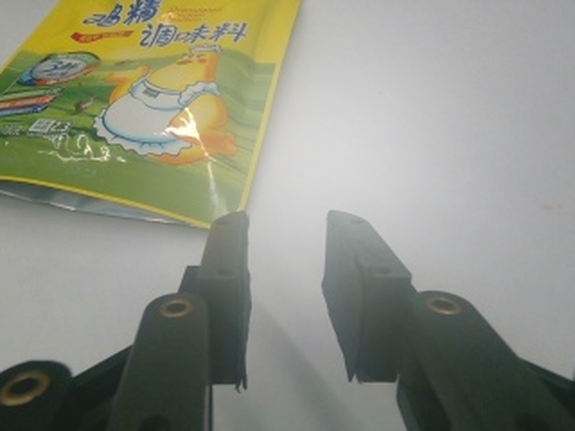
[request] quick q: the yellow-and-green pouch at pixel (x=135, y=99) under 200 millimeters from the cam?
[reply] Yes
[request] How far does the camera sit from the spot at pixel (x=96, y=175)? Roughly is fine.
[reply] Roughly 144 millimeters
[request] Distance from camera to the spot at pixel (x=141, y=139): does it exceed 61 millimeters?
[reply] Yes
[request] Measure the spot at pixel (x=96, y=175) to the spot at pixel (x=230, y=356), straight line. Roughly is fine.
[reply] Roughly 103 millimeters
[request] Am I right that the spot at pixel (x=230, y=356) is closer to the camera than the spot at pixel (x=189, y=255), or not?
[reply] Yes
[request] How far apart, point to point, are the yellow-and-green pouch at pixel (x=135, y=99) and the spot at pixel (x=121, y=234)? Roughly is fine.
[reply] Roughly 59 millimeters
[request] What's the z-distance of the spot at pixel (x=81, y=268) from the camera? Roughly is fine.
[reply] Roughly 143 millimeters
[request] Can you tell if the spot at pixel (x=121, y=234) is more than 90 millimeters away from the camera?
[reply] Yes
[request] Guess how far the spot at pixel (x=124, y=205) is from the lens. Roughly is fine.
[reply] Roughly 152 millimeters
